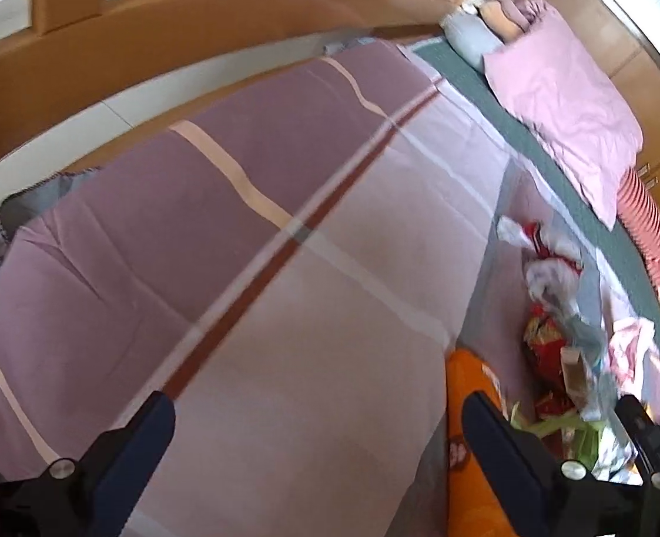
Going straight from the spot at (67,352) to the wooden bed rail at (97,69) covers 6.5 inches.
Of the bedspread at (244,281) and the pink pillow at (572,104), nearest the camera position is the bedspread.
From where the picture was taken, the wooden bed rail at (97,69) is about 6.3 inches away.
